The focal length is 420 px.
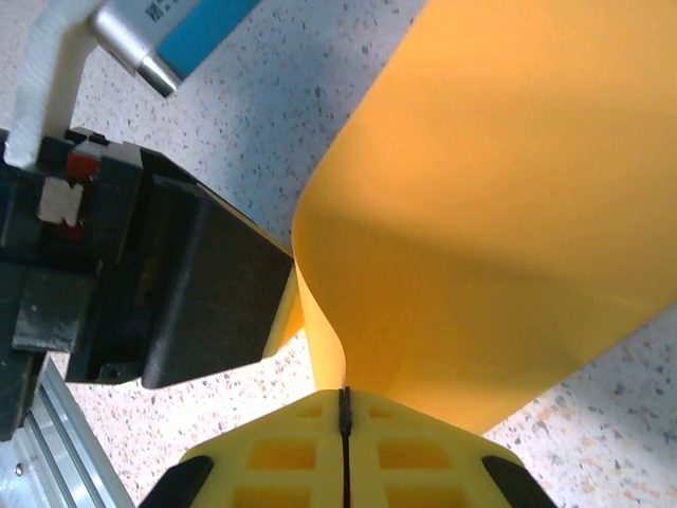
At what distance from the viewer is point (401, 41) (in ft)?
0.520

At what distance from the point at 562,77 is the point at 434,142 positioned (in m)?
0.043

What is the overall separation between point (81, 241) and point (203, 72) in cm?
16.5

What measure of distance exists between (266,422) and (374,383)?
3.42 inches

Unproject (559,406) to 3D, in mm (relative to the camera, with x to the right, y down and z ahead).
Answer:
(66, 45, 123)

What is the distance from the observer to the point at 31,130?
9.4 cm

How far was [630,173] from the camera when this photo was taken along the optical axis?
0.114 metres

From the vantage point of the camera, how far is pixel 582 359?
0.390 ft

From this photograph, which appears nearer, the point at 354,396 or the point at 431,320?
the point at 354,396

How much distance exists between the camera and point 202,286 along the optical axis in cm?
11.7

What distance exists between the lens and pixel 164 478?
5.7cm

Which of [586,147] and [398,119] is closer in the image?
[586,147]

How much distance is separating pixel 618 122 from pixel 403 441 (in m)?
0.109

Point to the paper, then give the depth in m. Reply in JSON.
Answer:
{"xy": [508, 212], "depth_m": 0.132}

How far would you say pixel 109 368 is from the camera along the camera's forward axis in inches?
4.58

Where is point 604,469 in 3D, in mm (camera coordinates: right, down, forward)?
(75, 60, 116)

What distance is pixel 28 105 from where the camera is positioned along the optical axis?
93 millimetres

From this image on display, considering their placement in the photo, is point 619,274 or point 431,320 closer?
point 619,274
